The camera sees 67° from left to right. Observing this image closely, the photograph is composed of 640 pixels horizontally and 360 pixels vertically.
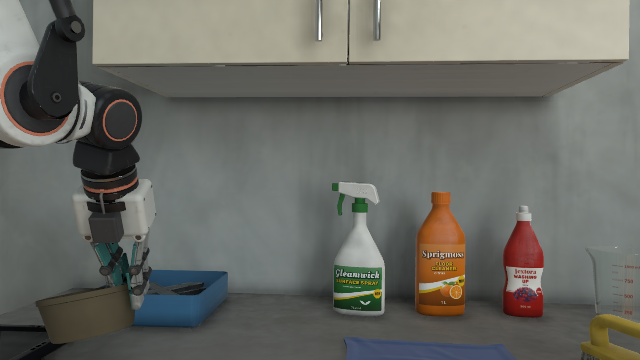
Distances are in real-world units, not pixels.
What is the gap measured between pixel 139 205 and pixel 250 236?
58.4cm

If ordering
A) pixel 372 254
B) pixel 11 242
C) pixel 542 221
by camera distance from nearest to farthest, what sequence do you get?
pixel 372 254
pixel 542 221
pixel 11 242

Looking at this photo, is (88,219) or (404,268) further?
(404,268)

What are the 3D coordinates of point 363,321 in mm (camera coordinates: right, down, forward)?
(84, 274, 937)

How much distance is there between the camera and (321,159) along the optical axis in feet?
3.76

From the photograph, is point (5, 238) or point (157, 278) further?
point (5, 238)

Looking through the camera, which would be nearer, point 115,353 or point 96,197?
point 96,197

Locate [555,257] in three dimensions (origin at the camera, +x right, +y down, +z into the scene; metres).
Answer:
(0.536, 0.176, 1.100)

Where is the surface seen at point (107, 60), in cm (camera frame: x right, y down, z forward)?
(-37.1, -20.9, 84.5)

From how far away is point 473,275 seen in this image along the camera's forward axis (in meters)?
1.12

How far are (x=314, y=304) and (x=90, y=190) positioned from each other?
0.61 meters

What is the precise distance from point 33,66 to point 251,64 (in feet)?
1.44

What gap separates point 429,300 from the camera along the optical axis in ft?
3.20

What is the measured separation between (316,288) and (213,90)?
51.6 centimetres

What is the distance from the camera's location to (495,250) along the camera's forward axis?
1112mm

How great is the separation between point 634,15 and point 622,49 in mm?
418

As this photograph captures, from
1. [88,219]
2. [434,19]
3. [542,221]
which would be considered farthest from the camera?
[542,221]

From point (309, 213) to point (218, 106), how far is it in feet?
1.11

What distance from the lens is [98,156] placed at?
557 mm

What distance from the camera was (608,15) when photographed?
77.5 centimetres

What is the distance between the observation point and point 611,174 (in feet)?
3.58

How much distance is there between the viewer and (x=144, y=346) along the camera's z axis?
783 mm

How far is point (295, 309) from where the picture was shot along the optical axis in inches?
40.09
